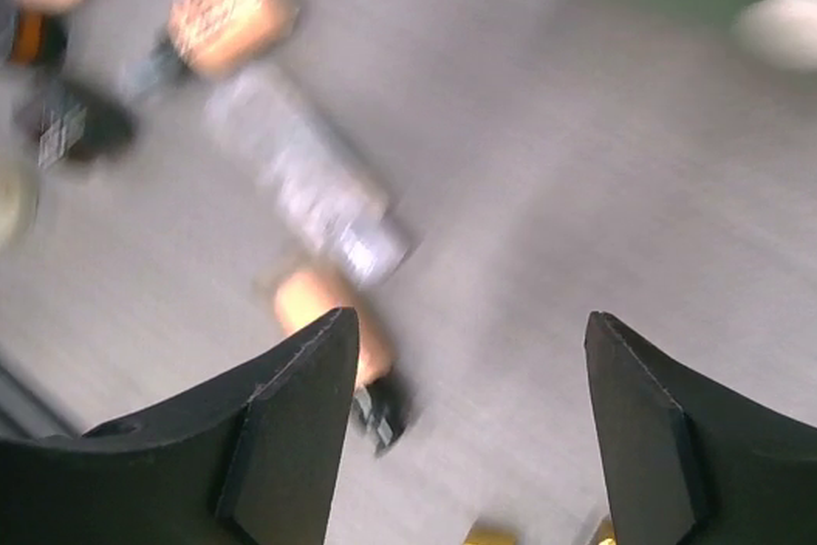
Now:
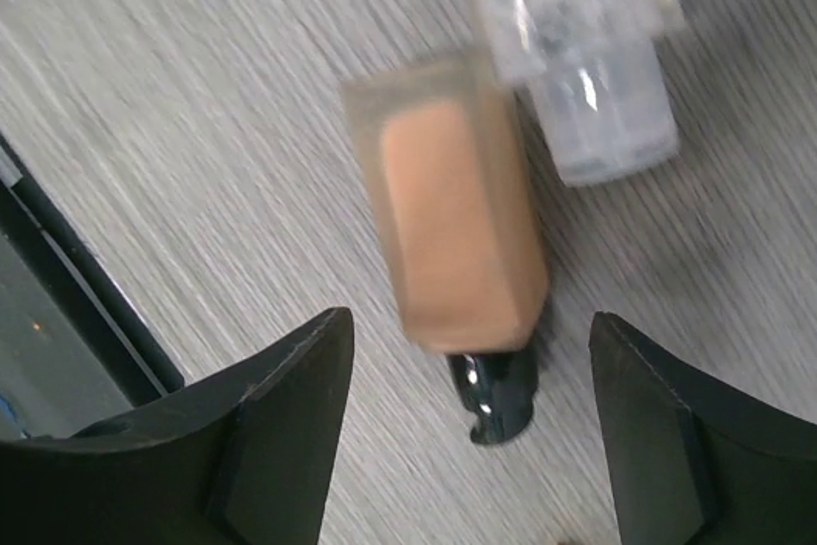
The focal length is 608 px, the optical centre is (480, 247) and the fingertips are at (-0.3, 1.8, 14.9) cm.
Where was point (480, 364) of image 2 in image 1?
[366, 391]
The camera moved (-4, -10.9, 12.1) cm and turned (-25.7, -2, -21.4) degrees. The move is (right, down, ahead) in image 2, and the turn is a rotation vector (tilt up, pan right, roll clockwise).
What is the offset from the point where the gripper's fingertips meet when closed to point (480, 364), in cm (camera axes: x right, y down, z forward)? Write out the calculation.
In image 1: (366, 391)
Lens distortion: small
With the camera's turn undone = (366, 391) rotated by (25.7, 2, 21.4) degrees = (393, 72)
Shift in y = 72 - 364 = -292 px
Pixels from centre = 72 - 247 = -175 px
Depth = (focal length * move down - pixels from centre * move ahead) / shift = (608 * (-10.9) - (-175) * 12.1) / (-292) = (-6627.2 - (-2117.5)) / (-292) = -4509.7 / (-292) = 15.4 cm
Right of the camera = (x - centre x) * depth / focal length = (480 - 480) * 15.4 / 608 = 0.0 cm
Down from the camera = (y - centre y) * depth / focal length = (364 - 247) * 15.4 / 608 = 3.0 cm
Offset = (right, down, depth) - fingertips = (0.0, 3.0, 15.4) - (-0.3, 1.8, 14.9) = (0.3, 1.2, 0.5) cm
Would the fingertips close on that exact spot? maybe
